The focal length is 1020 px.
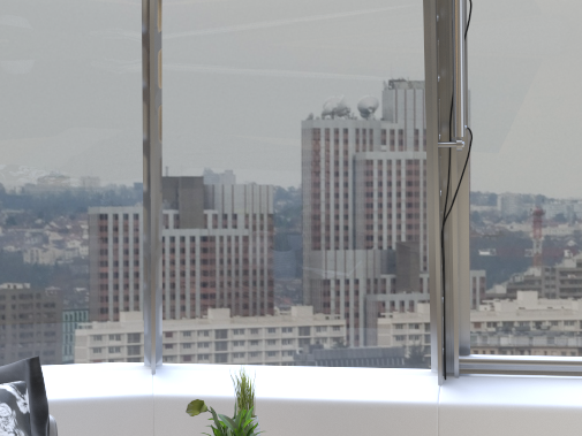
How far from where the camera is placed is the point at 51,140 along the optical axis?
5.53m

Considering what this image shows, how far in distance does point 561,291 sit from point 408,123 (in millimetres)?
1226

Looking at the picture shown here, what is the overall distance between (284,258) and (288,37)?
1.22m

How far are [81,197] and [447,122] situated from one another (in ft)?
6.70

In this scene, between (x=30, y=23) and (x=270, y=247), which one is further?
(x=270, y=247)

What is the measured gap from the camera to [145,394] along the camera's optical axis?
5541 millimetres

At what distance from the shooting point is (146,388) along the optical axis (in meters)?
5.61

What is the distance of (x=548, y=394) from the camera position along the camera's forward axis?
17.2ft

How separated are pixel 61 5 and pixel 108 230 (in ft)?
4.14

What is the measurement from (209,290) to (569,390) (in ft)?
6.79

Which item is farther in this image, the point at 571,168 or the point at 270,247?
the point at 270,247

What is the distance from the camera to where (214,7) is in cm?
546

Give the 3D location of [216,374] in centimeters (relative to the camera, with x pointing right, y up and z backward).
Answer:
(-42, -89, -574)

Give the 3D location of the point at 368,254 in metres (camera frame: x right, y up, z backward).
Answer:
(0.43, -0.20, -5.65)

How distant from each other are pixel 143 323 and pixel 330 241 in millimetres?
1241

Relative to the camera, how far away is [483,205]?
5.45 m

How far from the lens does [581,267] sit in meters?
5.44

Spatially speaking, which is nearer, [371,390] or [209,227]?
[371,390]

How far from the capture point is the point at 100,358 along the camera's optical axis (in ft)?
19.6

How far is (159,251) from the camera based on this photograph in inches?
231

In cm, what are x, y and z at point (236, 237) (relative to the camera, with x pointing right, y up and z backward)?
(-31, -11, -578)
